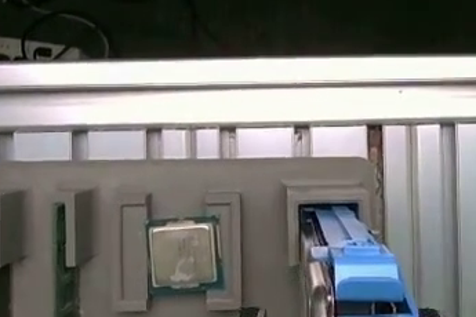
- Between the grey moulded parts tray seen at (144, 179) and the square silver processor chip seen at (181, 255), what's the distance?
[a] 146 mm
[b] 80 mm
[c] 24 mm
[d] 44 mm
- d
- open gripper how much for the square silver processor chip?
[a] 21 mm
[b] 12 mm
[c] 35 mm
- c
